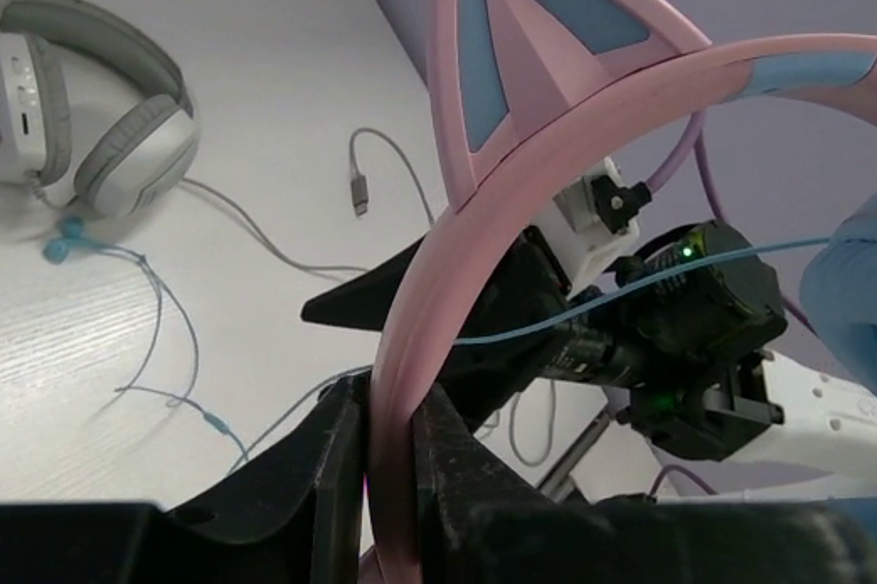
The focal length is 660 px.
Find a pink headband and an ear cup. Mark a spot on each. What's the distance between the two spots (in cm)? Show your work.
Pink headband: pixel (542, 90), depth ≈ 11.5 cm
Ear cup: pixel (46, 64), depth ≈ 45.8 cm
Difference in the image plane ≈ 31.4 cm
Depth difference = 45.8 - 11.5 = 34.3 cm
Straight-line distance = sqrt(difference in the image plane^2 + depth difference^2) = sqrt(31.4^2 + 34.3^2) = 46.5 cm
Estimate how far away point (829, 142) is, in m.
0.695
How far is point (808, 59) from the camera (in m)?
0.117
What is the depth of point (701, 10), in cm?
72.4
